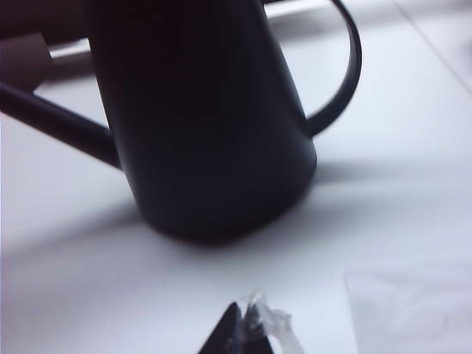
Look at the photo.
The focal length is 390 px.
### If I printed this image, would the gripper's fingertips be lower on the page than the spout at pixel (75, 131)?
yes

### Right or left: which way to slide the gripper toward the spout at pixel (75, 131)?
left

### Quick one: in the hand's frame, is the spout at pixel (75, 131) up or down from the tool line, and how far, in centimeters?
4.6 down

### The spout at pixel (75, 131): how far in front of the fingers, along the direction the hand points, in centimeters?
17.6

